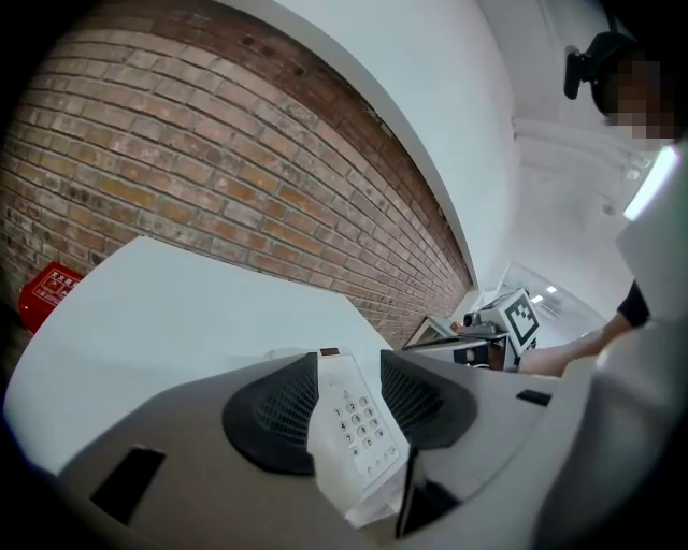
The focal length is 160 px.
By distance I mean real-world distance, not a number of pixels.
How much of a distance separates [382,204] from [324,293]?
0.456 meters

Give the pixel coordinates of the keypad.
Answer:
(355, 425)

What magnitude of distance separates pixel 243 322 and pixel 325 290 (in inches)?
16.30

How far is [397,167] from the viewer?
601 millimetres

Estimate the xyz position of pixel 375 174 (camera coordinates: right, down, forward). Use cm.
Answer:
(11.4, -38.9, 57.4)

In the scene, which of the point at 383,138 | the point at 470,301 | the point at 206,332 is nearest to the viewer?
the point at 206,332

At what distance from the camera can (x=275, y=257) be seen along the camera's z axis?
52.5 cm

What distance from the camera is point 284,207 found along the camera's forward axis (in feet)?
1.540

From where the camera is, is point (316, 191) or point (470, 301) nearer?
point (316, 191)

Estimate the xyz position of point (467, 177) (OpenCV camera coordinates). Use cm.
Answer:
(64.1, -51.0, 67.2)

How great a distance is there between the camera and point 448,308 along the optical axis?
2.023 meters

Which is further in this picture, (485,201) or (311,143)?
(485,201)

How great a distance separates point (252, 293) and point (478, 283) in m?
2.547

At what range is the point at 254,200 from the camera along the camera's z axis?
1.351 feet

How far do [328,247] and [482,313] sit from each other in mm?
528

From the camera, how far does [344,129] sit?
0.434 metres

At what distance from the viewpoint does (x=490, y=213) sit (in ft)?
3.524

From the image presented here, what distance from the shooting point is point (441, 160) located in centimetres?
52.4
